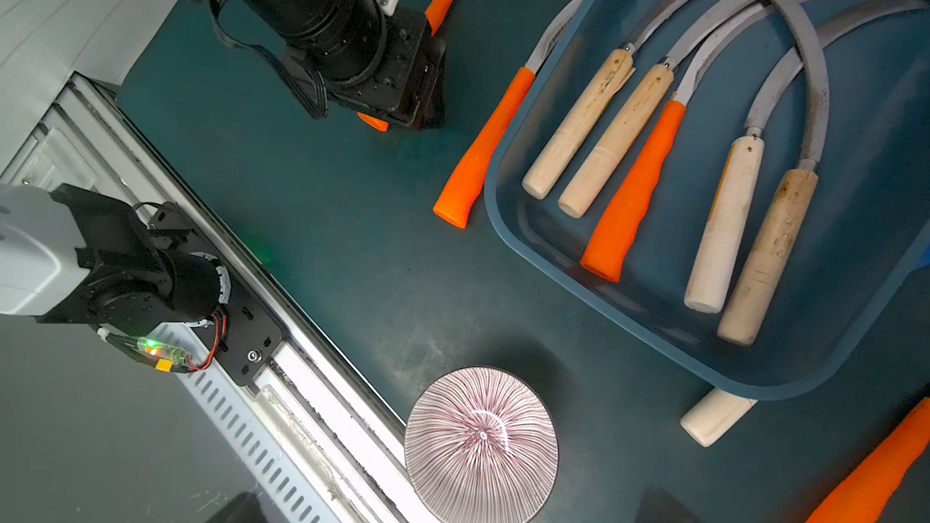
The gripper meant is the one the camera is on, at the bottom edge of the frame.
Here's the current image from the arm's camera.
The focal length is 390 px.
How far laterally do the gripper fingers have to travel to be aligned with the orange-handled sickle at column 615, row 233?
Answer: Roughly 0.136 meters to the right for the orange-handled sickle at column 615, row 233.
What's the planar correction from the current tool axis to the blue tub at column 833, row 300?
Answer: To line the gripper up with the blue tub at column 833, row 300 in its own frame, it should move 0.260 meters to the right and 0.027 meters down.
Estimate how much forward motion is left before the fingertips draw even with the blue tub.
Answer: Looks like 0.168 meters.
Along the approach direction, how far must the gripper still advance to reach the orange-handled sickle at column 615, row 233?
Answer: 0.231 meters forward.
